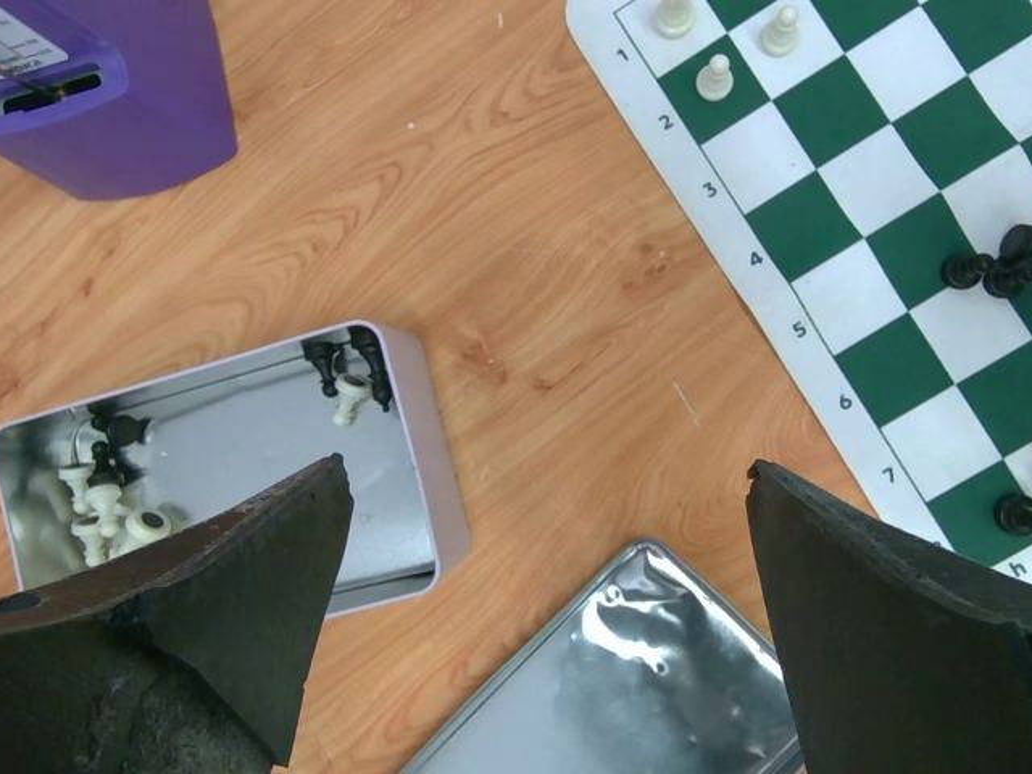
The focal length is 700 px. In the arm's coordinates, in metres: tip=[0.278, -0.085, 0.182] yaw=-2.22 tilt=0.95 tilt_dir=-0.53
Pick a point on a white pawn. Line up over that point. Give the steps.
White pawn: pixel (781, 44)
Going straight down, the gripper lands at: (611, 450)
Gap right in the picture ~ 0.075 m
Gap up in the picture ~ 0.181 m
Picture right, in the arm's axes = (cos(yaw), sin(yaw)) = (cos(-2.22), sin(-2.22)) = (-0.605, -0.797)
Picture up, in the arm's axes = (-sin(yaw), cos(yaw)) = (0.797, -0.605)
Move = gap right * picture right + gap up * picture up = 0.075 * (-0.605, -0.797) + 0.181 * (0.797, -0.605) = (0.099, -0.169) m
Target = tip + move = (0.278, -0.085) + (0.099, -0.169) = (0.377, -0.254) m
Length of the move = sqrt(0.099**2 + (-0.169)**2) = 0.196 m
Lined up before moving (within 0.02 m)? 0.196 >= 0.02, so no
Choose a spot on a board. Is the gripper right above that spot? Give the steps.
Board: pixel (952, 120)
Going straight down, the gripper lands at: (611, 450)
Gap right in the picture ~ 0.146 m
Gap up in the picture ~ 0.145 m
Picture right, in the arm's axes = (cos(yaw), sin(yaw)) = (cos(-2.22), sin(-2.22)) = (-0.605, -0.797)
Picture up, in the arm's axes = (-sin(yaw), cos(yaw)) = (0.797, -0.605)
Move = gap right * picture right + gap up * picture up = 0.146 * (-0.605, -0.797) + 0.145 * (0.797, -0.605) = (0.027, -0.204) m
Target = tip + move = (0.278, -0.085) + (0.027, -0.204) = (0.305, -0.289) m
Length of the move = sqrt(0.027**2 + (-0.204)**2) = 0.206 m
Lined up (within 0.02 m)? 0.206 >= 0.02, so no
